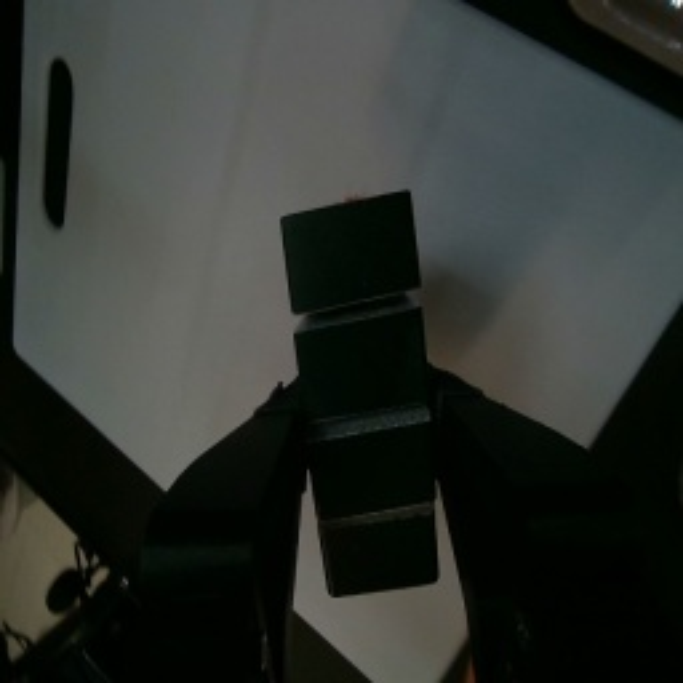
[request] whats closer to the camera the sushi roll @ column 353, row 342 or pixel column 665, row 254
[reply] The sushi roll @ column 353, row 342 is closest.
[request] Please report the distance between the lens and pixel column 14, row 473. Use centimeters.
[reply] Somewhere near 38.5 cm.
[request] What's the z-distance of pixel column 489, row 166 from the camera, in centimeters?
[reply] Roughly 18.4 cm.
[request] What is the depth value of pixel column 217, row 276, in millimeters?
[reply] Estimated at 254 mm.
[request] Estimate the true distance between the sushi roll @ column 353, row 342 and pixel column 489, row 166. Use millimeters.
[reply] Straight line: 112 mm.
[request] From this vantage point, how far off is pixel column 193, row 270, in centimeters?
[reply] Its depth is about 26.1 cm.
